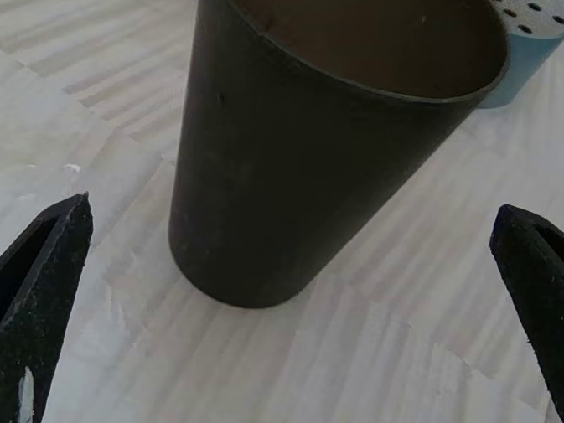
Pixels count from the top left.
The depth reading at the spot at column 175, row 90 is 11.4 in.
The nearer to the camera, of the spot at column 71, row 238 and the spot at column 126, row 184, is the spot at column 71, row 238.
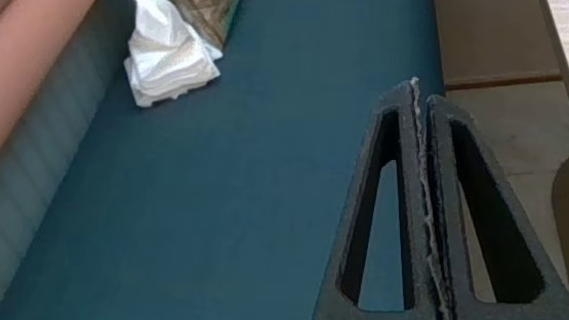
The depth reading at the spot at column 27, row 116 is 37.0 in.
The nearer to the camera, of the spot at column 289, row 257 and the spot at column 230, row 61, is the spot at column 289, row 257.
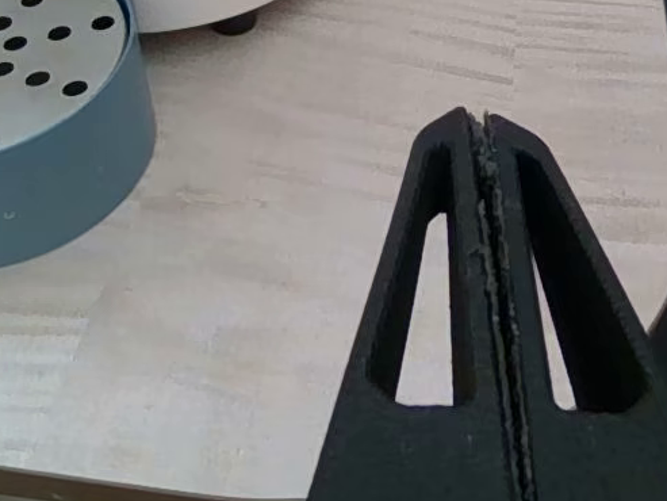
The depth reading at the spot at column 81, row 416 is 10.4 in.
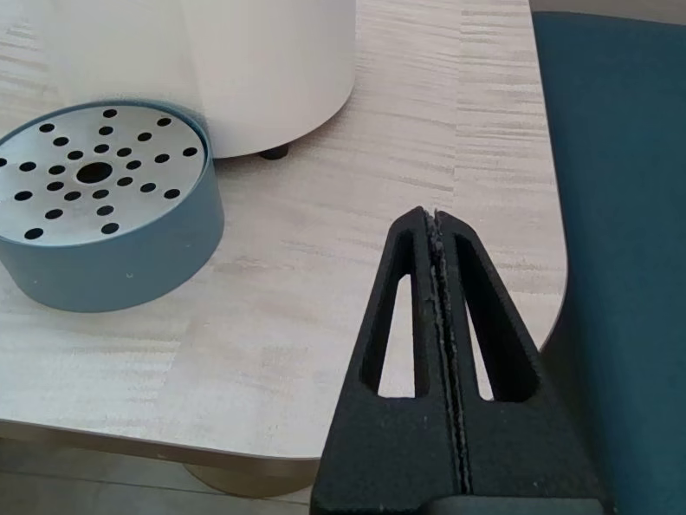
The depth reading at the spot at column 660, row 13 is 49.7 in.
